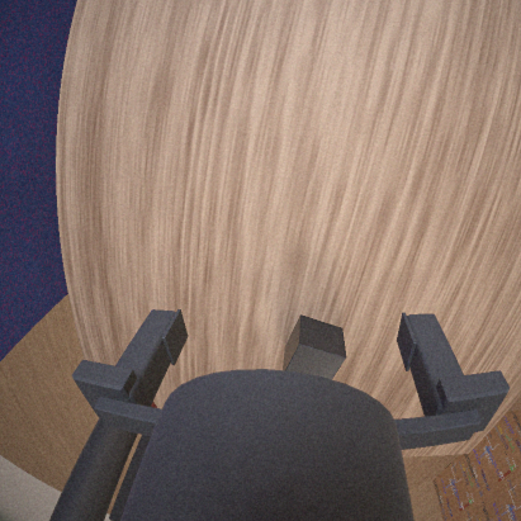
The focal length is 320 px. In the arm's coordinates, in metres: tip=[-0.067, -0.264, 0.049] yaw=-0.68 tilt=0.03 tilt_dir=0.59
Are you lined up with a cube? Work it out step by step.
Cube: pixel (315, 347)
Spot straight below the gripper: (299, 225)
Error right in the image ≈ 0.012 m
Error up in the image ≈ -0.092 m
Image right, in the arm's axes = (cos(yaw), sin(yaw)) = (cos(-0.68), sin(-0.68)) = (0.778, -0.629)
Image up, in the arm's axes = (-sin(yaw), cos(yaw)) = (0.629, 0.778)
Move = error right × image right + error up × image up = 0.012 × (0.778, -0.629) + (-0.092) × (0.629, 0.778) = (-0.049, -0.079) m
Target = tip + move = (-0.067, -0.264) + (-0.049, -0.079) = (-0.116, -0.343) m
Distance to move = √((-0.049)² + (-0.079)²) = 0.093 m
Lined up (within 0.02 m)? 0.093 ≥ 0.02, so no
